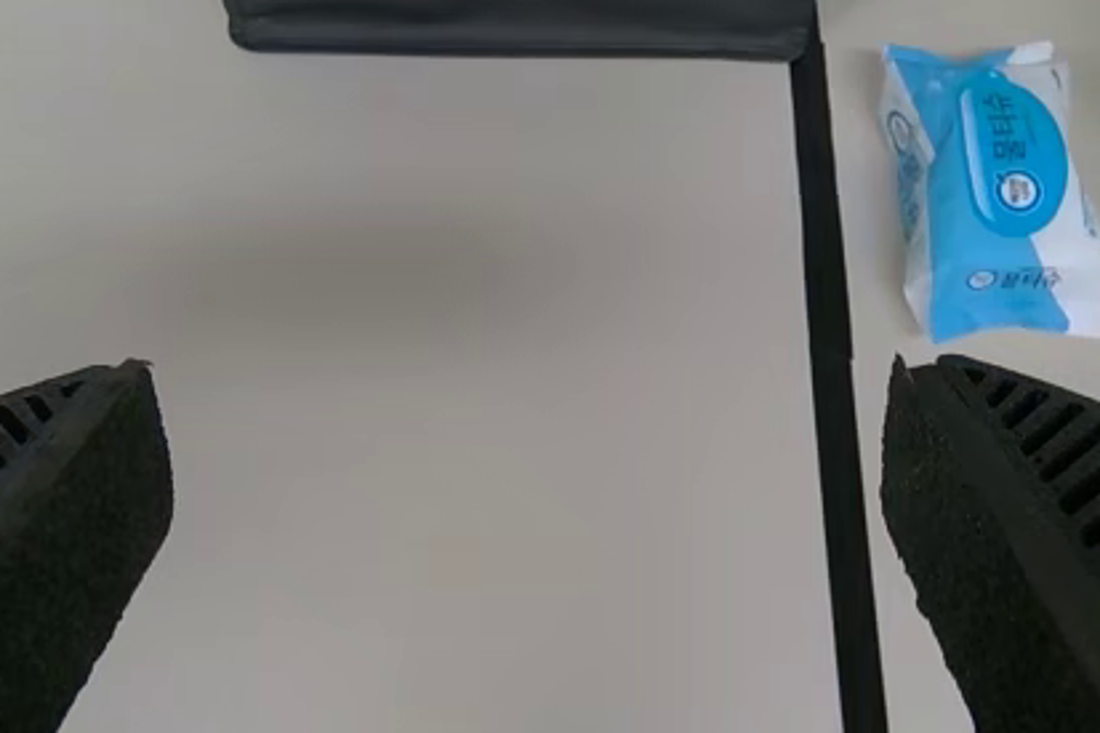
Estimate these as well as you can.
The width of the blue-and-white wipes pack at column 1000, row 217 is eight centimetres.
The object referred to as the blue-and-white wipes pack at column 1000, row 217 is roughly thirteen centimetres long.
